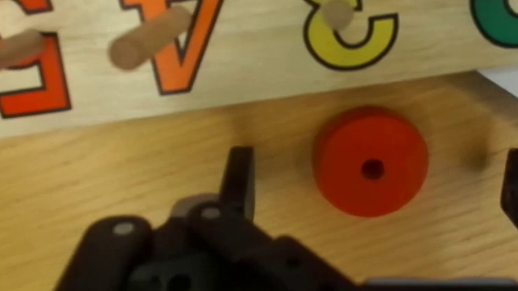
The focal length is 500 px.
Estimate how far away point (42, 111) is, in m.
0.14
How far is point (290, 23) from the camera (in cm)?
13.2
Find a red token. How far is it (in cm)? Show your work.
Position in the image: (371, 149)
Opposite edges: (313, 162), (428, 162)
Size in pixels = 428 - 313 = 115 px
Real size ≈ 3.6 cm
Depth = focal length * real size / size in pixels = 500 * 3.6 / 115 = 15.7 cm
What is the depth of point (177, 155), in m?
0.16
